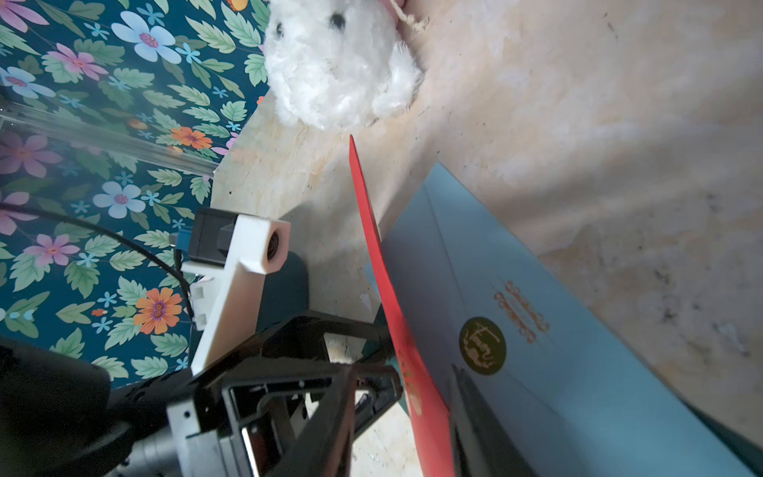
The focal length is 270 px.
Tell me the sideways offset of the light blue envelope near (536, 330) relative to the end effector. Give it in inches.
3.0 right
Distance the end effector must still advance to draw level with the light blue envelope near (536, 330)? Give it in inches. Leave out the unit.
1.7
